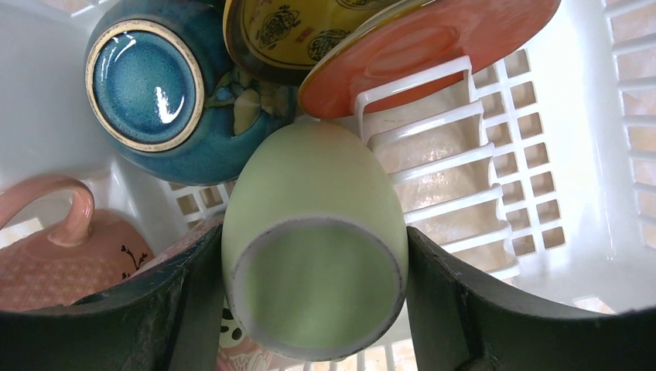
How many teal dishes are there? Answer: One
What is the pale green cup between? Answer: The pale green cup is between the two black gripper fingers.
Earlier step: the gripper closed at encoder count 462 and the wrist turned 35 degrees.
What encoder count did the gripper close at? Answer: The gripper closed at encoder count 462.
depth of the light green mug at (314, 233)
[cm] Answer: 10.0 centimetres
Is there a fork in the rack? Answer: No
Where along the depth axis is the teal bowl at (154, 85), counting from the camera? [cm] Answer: 16.0 centimetres
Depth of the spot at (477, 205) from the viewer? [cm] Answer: 22.9 centimetres
